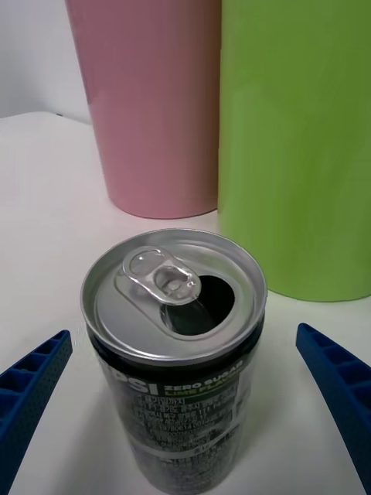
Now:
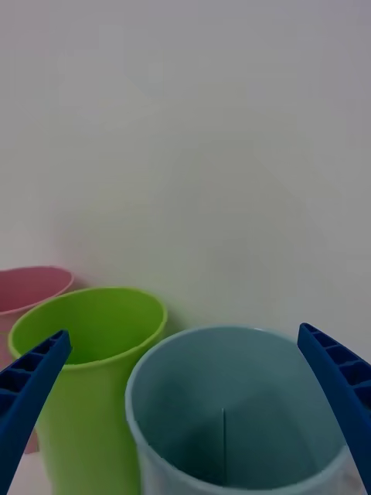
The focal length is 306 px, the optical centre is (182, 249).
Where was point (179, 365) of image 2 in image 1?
out of view
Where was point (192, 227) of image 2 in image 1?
out of view
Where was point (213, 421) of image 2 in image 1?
out of view
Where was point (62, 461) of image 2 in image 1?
[298, 167]
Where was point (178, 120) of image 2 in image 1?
out of view
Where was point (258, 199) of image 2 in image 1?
out of view
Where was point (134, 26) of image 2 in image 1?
out of view
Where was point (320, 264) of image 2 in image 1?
out of view
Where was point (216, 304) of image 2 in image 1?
out of view
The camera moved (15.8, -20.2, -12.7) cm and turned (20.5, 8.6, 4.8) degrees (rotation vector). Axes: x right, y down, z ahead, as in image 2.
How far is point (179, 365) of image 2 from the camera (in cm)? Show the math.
Same point in image 1: out of view, so can't triangulate
Depth by eye ~ 29.6 cm
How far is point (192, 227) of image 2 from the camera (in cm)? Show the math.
Same point in image 1: out of view, so can't triangulate
Depth by eye ~ 35.1 cm
